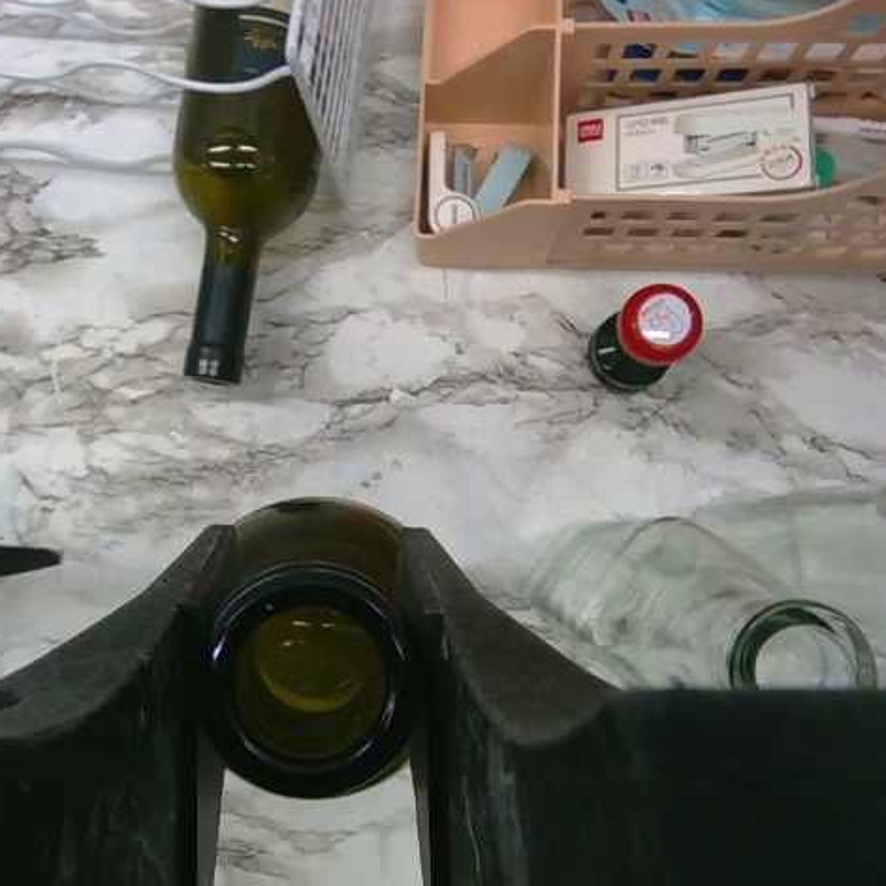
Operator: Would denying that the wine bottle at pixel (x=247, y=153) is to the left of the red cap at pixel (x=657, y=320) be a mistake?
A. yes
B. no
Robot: A
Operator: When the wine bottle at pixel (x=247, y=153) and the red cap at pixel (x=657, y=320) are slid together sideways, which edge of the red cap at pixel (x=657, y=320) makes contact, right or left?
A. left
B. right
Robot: A
